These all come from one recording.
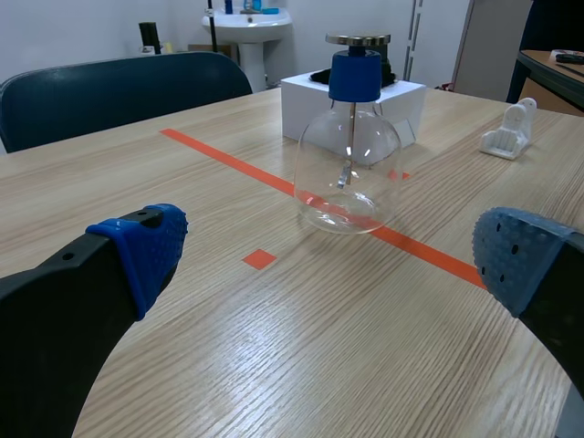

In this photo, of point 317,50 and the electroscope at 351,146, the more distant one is point 317,50.
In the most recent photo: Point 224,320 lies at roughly 23.0 cm from the camera.
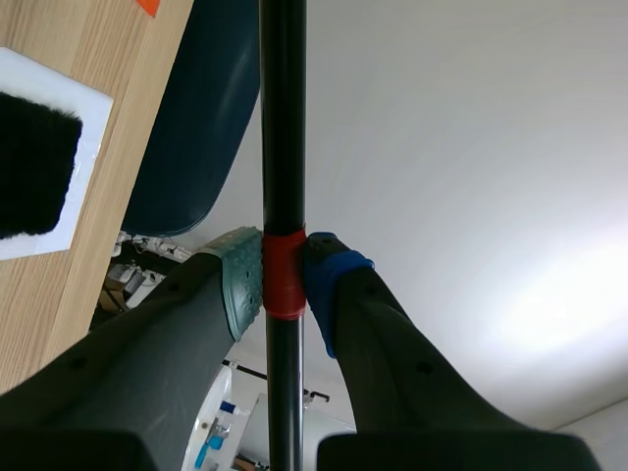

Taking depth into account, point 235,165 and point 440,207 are 75.1 cm apart.
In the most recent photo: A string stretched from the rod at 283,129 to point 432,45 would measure 102.3 cm.
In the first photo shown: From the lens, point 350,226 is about 30.0 cm away.
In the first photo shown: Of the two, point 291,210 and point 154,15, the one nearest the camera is point 291,210.
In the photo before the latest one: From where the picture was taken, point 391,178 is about 28.2 cm away.
